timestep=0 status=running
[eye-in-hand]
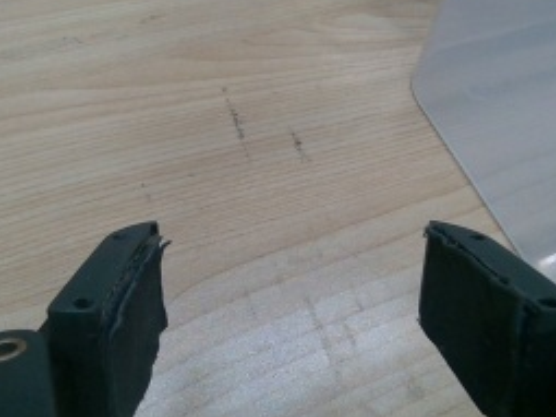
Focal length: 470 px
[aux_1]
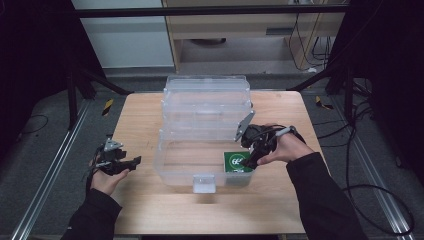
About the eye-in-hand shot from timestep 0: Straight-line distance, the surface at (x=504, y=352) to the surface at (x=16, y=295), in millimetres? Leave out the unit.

149

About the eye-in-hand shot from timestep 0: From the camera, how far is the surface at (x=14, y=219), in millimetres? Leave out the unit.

170

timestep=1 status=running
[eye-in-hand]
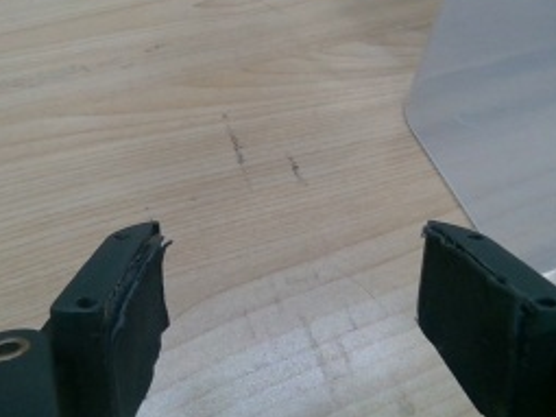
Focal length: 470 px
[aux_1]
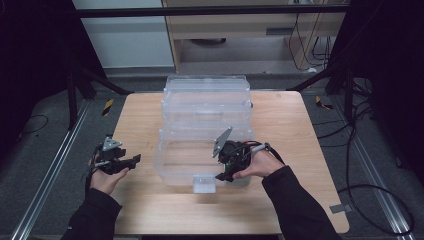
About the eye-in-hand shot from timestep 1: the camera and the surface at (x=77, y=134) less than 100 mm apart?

No.

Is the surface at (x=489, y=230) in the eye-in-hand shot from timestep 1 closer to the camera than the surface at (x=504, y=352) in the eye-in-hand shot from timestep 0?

No.

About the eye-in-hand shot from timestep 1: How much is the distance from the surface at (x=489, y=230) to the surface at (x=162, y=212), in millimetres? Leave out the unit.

129

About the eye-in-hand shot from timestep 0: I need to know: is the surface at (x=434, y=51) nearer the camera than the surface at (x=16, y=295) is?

No.

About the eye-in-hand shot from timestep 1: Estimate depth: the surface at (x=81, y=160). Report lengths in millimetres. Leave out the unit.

201

